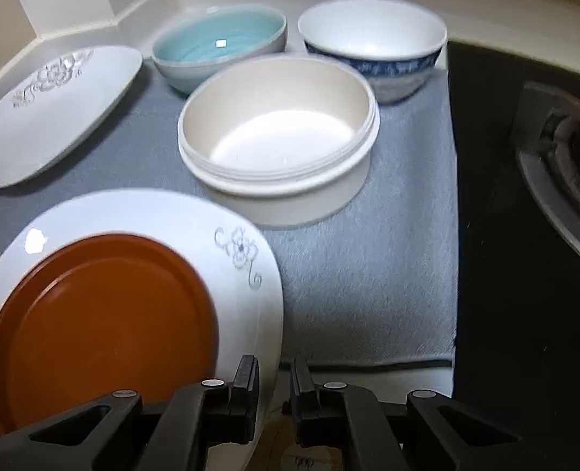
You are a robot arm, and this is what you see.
**Question:** From where the camera is, is the white flowered plate seen at column 150, row 216 the more distant one compared to the blue bowl seen at column 220, row 46? Reply YES or NO.
**Answer:** NO

**Question:** farther from camera: the grey mat seen at column 366, row 267 or the blue-patterned white bowl seen at column 374, row 46?
**Answer:** The blue-patterned white bowl

**Question:** Is point column 236, row 122 further back in the scene than the brown plate seen at column 99, row 326? Reply YES or NO.
**Answer:** YES

**Question:** Checking: how far is point column 492, row 55 from my camera right now? No need to be exact.
**Answer:** Around 35 cm

**Question:** Give me the range from the camera to point column 423, row 20. No need to be exact.
**Answer:** Around 30 cm

**Question:** Between the white flowered plate seen at column 150, row 216 and the blue-patterned white bowl seen at column 374, row 46, how far is it? No need to be exact.
**Answer:** Around 24 cm

**Question:** What's the camera depth reading for point column 299, row 147? No need to be exact.
**Answer:** Around 28 cm

